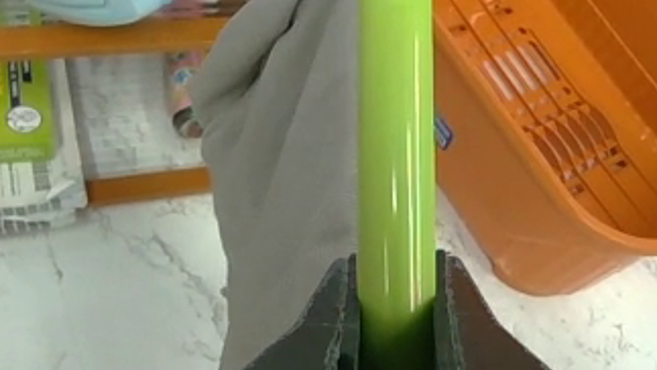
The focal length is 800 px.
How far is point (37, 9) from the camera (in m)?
0.48
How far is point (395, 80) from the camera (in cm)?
12.0
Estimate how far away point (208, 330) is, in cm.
59.5
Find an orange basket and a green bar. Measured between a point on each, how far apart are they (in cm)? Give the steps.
Orange basket: at (617, 114), depth ≈ 79.4 cm
Green bar: at (395, 37), depth ≈ 12.1 cm
Difference across the image ≈ 21.2 cm
Depth difference = 79.4 - 12.1 = 67.3 cm
Straight-line distance = √(difference across the image² + depth difference²) = √(21.2² + 67.3²) = 70.6 cm
